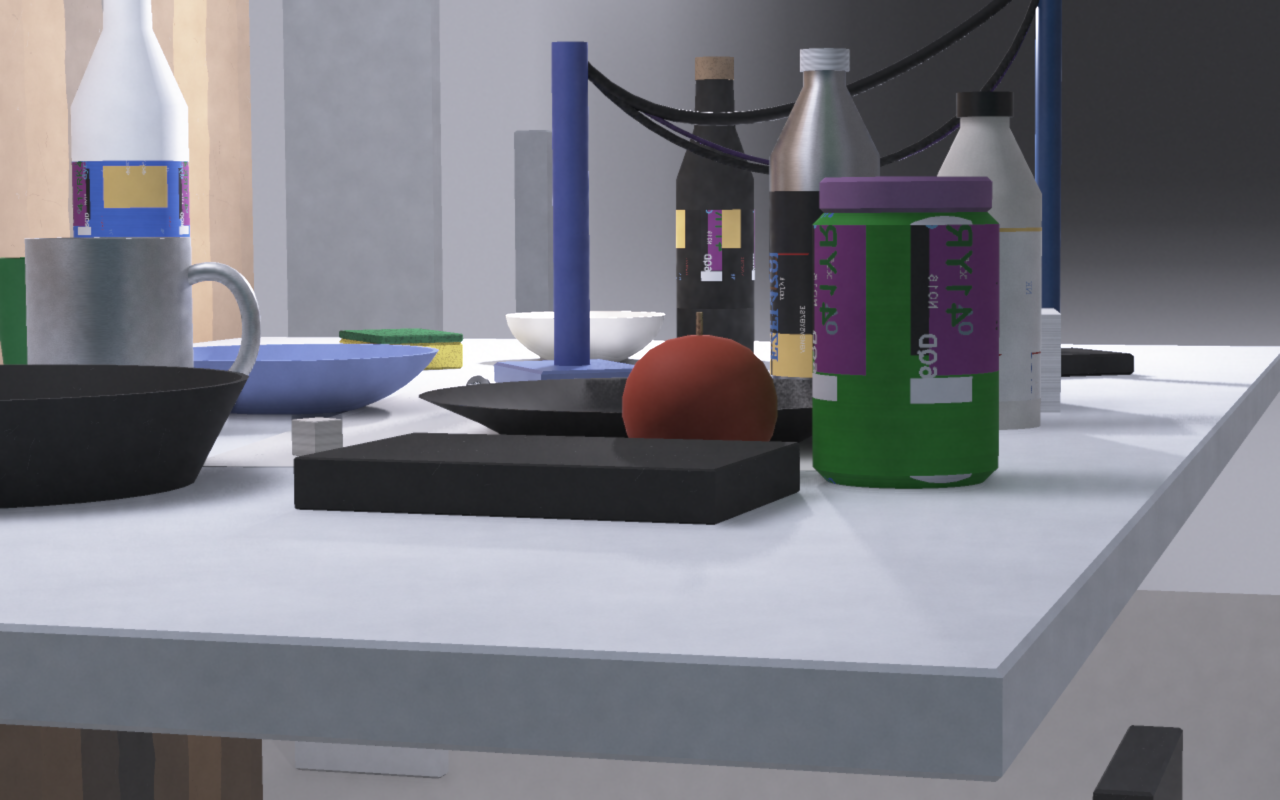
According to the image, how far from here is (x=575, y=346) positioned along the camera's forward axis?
1673 millimetres

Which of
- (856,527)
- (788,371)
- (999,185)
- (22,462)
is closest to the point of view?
(856,527)

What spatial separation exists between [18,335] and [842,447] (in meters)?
0.62

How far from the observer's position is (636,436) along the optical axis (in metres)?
1.11

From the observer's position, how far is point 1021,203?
4.429ft

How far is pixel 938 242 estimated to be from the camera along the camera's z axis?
106.6cm

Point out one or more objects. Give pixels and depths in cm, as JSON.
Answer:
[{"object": "jar", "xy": [905, 332], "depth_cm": 106.8}, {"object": "box", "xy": [550, 477], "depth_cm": 98.4}]

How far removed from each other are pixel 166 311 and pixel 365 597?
1.886 feet

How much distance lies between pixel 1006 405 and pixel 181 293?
435 millimetres

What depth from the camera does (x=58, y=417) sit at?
1020mm

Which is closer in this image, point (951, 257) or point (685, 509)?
point (685, 509)

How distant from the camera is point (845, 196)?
1.08m

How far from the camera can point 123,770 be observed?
2160 mm

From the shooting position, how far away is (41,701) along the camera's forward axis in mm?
743

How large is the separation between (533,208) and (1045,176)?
2.97 metres

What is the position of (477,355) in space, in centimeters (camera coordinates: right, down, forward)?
(-13.0, -3.6, 206.3)

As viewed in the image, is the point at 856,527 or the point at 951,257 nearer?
the point at 856,527

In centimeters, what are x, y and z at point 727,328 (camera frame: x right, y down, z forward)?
(6.6, -5.4, 196.0)
